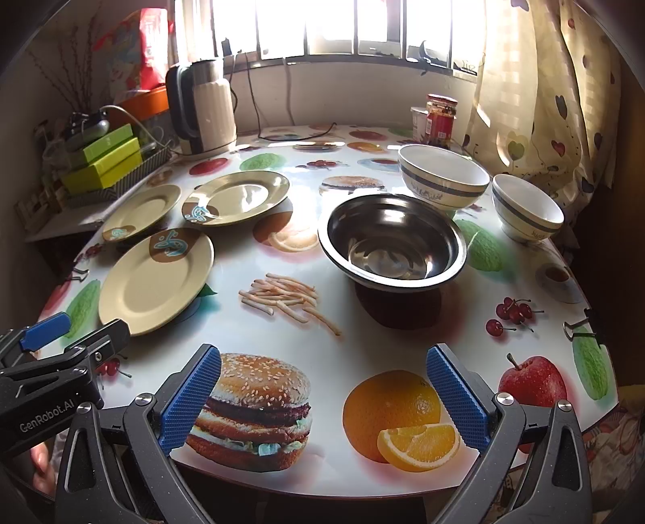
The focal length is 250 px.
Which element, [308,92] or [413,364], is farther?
[308,92]

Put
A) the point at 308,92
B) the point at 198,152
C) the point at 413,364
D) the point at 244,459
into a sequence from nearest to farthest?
the point at 244,459 → the point at 413,364 → the point at 198,152 → the point at 308,92

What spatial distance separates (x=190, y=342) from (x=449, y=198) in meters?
0.269

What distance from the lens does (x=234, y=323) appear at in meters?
0.185

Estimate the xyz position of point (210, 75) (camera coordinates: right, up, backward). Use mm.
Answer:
(-237, 421, -360)

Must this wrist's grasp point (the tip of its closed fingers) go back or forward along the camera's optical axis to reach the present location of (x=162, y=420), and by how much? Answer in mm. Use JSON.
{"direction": "back", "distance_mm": 74}

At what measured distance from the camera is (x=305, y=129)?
0.583 m

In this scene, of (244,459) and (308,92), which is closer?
(244,459)

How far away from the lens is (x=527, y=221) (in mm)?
200

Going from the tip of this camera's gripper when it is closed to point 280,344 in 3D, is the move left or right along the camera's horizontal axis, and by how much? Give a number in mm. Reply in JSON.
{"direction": "left", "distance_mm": 31}

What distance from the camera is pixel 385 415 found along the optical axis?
0.134 m

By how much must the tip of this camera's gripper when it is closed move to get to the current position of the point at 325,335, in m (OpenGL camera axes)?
(0.001, -0.009, -0.048)

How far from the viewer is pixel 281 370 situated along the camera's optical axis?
0.520ft

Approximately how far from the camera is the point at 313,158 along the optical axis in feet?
1.362

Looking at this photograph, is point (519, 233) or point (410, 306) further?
point (519, 233)

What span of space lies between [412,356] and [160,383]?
18.9 cm

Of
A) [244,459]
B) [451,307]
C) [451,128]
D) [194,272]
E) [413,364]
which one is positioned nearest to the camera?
[244,459]

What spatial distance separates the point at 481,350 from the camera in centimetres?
15.8

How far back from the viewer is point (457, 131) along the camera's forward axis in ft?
1.920

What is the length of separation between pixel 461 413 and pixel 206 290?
0.697ft

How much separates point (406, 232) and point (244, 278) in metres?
0.163

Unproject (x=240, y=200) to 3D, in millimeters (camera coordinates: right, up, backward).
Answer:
(-106, 95, -302)

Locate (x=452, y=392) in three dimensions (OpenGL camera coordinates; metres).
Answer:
(0.050, -0.046, -0.079)

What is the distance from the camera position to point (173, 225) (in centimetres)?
28.8

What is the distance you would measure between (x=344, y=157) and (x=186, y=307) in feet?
1.194

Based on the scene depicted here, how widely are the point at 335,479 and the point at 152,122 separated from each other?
0.817 metres

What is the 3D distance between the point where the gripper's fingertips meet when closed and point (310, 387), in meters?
0.044
